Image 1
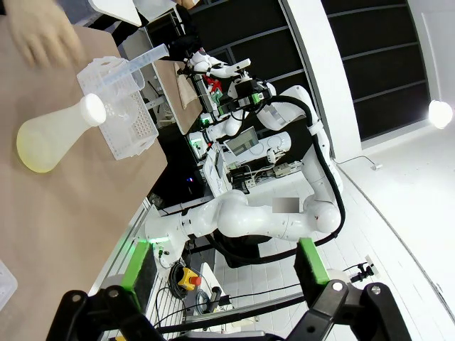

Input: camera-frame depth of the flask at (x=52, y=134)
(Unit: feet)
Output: 1.1 ft
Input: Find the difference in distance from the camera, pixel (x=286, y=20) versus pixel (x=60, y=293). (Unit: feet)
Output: 12.8 ft
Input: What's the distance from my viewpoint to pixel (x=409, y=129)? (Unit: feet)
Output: 14.7 ft
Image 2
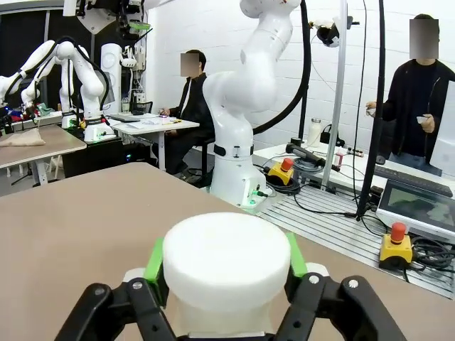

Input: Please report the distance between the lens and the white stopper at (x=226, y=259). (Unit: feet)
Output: 0.3 ft
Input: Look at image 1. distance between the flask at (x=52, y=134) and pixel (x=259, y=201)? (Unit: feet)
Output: 14.3 ft
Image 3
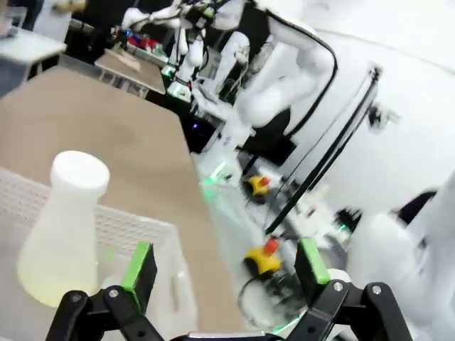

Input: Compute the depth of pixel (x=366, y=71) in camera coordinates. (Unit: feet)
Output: 9.0 ft
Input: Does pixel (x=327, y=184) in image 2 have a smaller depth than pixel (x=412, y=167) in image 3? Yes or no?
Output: yes
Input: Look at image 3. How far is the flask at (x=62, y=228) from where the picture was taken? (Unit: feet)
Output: 0.6 ft
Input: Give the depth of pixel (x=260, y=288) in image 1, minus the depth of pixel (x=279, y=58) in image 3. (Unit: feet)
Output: -5.7 ft
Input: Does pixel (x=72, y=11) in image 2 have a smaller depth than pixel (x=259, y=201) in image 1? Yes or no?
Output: yes
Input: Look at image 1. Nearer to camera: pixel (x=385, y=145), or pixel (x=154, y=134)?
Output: pixel (x=154, y=134)
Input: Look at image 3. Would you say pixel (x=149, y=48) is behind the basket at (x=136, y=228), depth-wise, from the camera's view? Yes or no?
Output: yes
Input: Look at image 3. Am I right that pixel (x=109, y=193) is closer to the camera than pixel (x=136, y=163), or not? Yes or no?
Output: yes
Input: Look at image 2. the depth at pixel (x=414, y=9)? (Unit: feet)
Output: 5.0 ft
